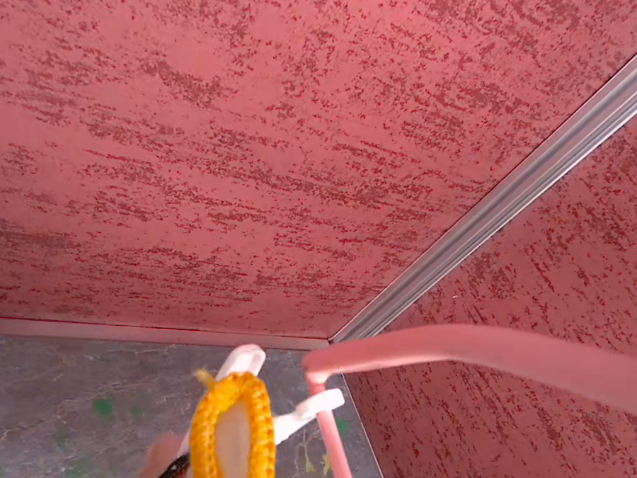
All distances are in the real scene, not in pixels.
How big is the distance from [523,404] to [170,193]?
0.493 m

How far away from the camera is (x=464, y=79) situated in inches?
19.89

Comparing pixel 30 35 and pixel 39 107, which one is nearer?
pixel 30 35

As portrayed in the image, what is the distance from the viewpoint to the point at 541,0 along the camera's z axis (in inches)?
18.63

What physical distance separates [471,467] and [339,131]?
0.464 meters

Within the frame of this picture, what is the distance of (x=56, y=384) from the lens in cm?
47.0

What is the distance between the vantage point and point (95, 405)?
0.484 meters

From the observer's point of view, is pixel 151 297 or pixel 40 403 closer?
pixel 40 403

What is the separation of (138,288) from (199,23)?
0.987 feet

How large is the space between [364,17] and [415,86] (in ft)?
0.325

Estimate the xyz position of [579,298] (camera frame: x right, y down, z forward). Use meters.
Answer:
(0.295, 0.070, 0.611)

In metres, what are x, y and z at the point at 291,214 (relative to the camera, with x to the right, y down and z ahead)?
(-0.034, -0.023, 0.549)

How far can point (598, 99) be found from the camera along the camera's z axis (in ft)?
1.994

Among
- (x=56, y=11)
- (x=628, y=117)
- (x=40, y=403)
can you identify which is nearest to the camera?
(x=56, y=11)

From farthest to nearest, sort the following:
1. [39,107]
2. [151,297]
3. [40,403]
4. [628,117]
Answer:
[628,117] > [151,297] > [40,403] > [39,107]

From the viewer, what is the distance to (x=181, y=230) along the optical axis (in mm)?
496

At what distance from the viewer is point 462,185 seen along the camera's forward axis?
2.117 ft

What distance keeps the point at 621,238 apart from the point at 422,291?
0.249m

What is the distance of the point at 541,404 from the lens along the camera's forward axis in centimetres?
61.6

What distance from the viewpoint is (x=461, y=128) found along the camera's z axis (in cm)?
56.0

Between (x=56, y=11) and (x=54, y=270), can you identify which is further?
(x=54, y=270)

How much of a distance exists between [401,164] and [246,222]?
18.0 cm

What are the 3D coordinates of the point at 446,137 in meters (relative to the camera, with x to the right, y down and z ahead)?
(0.131, -0.098, 0.560)
